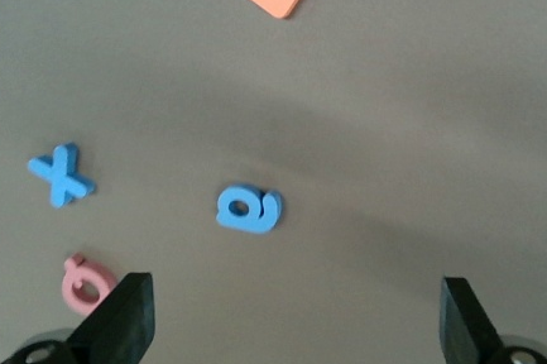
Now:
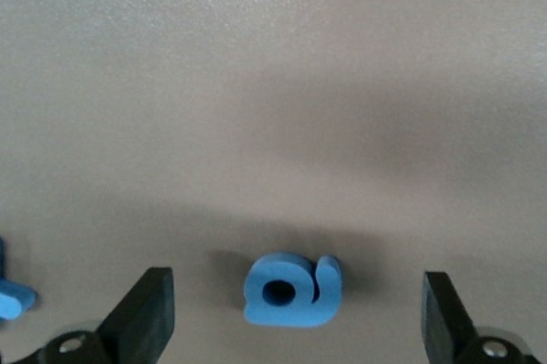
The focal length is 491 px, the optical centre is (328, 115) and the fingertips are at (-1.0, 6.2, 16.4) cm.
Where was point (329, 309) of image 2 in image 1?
[269, 223]
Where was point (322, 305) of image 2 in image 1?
[265, 220]
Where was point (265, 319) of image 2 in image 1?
[229, 223]
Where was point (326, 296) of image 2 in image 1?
[268, 215]
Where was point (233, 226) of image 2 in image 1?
[215, 162]
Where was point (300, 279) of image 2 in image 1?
[252, 202]
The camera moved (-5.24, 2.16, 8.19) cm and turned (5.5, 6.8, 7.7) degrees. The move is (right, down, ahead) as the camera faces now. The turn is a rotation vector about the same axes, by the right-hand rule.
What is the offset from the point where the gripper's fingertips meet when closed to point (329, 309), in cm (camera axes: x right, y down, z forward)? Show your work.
In image 1: (269, 223)
Lens distortion: small
With the camera's turn undone = (269, 223) rotated by (-5.5, -6.8, -7.7) degrees = (226, 288)
Disparity in x = 226 − 329 = -103 px
Pixels from centre = 226 − 328 = -102 px
Depth = (focal length × move right − pixels from centre × move ahead) ÷ disparity = (491 × (-5.24) − (-102) × 8.19) ÷ (-103) = (-2572.84 − (-835.38)) ÷ (-103) = -1737.46 ÷ (-103) = 16.9 cm
Right of the camera = (x − centre x) × depth ÷ focal length = (329 − 328) × 16.9 ÷ 491 = 0.0 cm
Down from the camera = (y − centre y) × depth ÷ focal length = (309 − 115) × 16.9 ÷ 491 = 6.7 cm
Offset = (right, down, depth) − fingertips = (0.0, 6.7, 16.9) − (-1.0, 6.2, 16.4) = (1.0, 0.5, 0.5) cm
Between the fingers? yes
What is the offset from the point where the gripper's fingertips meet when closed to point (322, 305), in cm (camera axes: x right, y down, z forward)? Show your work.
In image 1: (265, 220)
Lens distortion: small
With the camera's turn undone = (265, 220) rotated by (-5.5, -6.8, -7.7) degrees = (221, 285)
Disparity in x = 221 − 322 = -101 px
Pixels from centre = 221 − 328 = -107 px
Depth = (focal length × move right − pixels from centre × move ahead) ÷ disparity = (491 × (-5.24) − (-107) × 8.19) ÷ (-101) = (-2572.84 − (-876.33)) ÷ (-101) = -1696.51 ÷ (-101) = 16.8 cm
Right of the camera = (x − centre x) × depth ÷ focal length = (322 − 328) × 16.8 ÷ 491 = -0.2 cm
Down from the camera = (y − centre y) × depth ÷ focal length = (305 − 115) × 16.8 ÷ 491 = 6.5 cm
Offset = (right, down, depth) − fingertips = (-0.2, 6.5, 16.8) − (-1.0, 6.2, 16.4) = (0.8, 0.3, 0.4) cm
Between the fingers? yes
